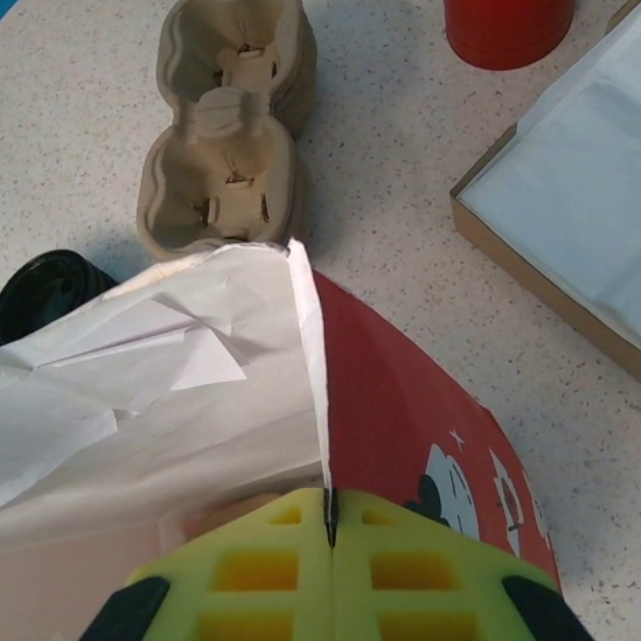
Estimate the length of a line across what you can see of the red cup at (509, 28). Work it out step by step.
Physical span ≈ 8.5 cm
Opposite edges: (446, 28), (569, 28)
Span in the image = 569 − 446 = 123 px
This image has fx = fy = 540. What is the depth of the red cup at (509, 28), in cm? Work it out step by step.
Distance = focal length × physical span ÷ span in the image = 540 × 8.5 ÷ 123 = 37.3 cm
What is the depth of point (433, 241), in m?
0.38
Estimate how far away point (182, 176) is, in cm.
37.0
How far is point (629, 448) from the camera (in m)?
0.31
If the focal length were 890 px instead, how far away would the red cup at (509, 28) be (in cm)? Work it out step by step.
Distance = focal length × physical span ÷ span in the image = 890 × 8.5 ÷ 123 = 61.5 cm
